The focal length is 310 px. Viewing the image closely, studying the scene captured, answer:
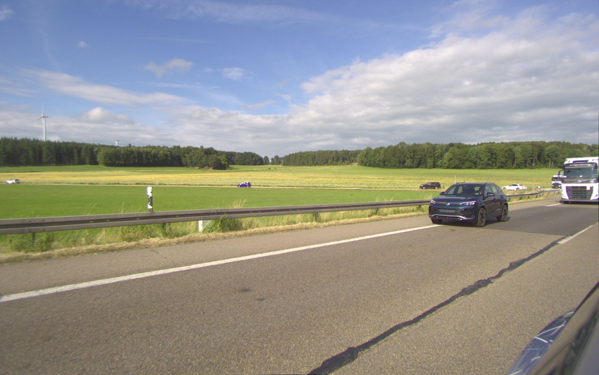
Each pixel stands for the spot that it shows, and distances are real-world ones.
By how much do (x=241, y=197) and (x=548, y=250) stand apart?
163 ft

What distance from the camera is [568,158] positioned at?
28142 mm

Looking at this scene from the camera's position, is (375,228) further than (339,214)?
No

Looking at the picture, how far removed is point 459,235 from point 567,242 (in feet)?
8.11

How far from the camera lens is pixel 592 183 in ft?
82.3

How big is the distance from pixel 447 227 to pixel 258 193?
55.2 metres

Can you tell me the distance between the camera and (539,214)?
15910 mm

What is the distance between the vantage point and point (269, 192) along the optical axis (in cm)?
7122

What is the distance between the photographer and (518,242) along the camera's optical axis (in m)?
8.12

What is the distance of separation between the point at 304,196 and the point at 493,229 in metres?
47.8

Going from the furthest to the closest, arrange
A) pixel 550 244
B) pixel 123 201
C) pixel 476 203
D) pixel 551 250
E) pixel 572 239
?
pixel 123 201 → pixel 476 203 → pixel 572 239 → pixel 550 244 → pixel 551 250

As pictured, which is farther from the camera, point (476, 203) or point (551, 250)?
point (476, 203)

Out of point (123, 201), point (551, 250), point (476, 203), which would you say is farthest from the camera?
point (123, 201)

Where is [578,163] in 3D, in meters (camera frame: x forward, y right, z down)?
(25.82, 23.63, -1.64)

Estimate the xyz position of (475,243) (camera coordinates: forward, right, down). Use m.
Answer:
(8.00, 4.66, 1.47)

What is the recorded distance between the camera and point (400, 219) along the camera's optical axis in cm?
1358

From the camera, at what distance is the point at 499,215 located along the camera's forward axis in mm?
13156

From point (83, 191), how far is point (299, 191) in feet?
160

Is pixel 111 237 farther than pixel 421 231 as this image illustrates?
No

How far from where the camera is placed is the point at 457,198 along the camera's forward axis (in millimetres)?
11463

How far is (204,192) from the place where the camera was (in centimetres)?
6787

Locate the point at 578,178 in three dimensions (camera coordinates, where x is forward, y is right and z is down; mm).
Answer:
(25700, 23511, -389)

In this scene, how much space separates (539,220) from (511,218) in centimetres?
100
